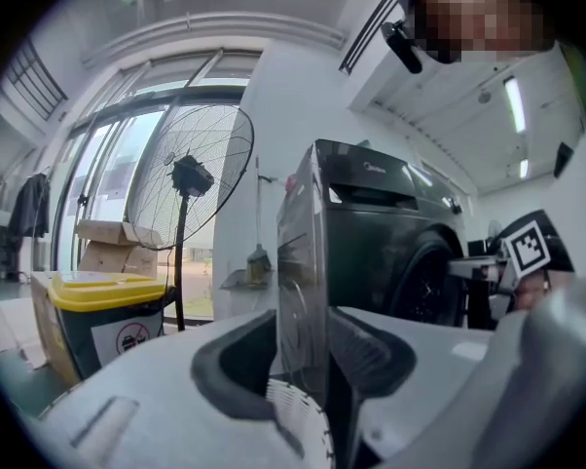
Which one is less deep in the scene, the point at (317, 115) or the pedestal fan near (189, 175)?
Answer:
pedestal fan near (189, 175)
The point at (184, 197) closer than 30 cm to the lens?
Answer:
No.
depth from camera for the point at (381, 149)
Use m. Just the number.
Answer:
1.410
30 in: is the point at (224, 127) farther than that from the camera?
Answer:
Yes.
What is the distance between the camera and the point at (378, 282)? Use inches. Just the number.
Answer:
7.7
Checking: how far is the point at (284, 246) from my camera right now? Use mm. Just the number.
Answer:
466
